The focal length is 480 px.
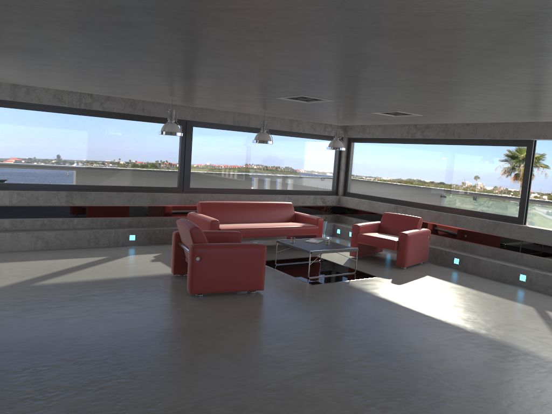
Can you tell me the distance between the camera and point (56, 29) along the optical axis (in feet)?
11.2

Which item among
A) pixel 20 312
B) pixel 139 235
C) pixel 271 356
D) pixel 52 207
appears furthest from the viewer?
pixel 139 235

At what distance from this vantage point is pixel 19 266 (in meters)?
7.00

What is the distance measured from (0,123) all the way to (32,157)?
722 millimetres

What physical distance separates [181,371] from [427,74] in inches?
128

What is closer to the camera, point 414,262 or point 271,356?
point 271,356

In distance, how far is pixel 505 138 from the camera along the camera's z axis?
28.1 feet

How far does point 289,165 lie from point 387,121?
3.16 meters

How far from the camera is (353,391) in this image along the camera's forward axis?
391 centimetres

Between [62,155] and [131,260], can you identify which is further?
[62,155]

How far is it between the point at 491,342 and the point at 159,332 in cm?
358

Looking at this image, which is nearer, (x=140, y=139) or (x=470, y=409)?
(x=470, y=409)

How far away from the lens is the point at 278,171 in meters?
11.2

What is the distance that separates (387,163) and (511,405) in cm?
776

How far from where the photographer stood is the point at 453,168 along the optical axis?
31.7ft

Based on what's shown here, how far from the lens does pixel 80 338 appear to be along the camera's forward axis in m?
4.57

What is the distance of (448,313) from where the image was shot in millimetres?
6192

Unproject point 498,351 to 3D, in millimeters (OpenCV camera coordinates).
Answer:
(2329, 1512, 4995)

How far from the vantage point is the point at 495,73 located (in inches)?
150

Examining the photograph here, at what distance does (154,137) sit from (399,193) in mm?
5487

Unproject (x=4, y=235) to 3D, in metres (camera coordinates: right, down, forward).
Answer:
(-4.43, 0.46, 7.79)

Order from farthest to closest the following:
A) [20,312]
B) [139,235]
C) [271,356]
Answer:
[139,235], [20,312], [271,356]

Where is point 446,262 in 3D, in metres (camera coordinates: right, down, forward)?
(3.26, 1.07, 9.14)
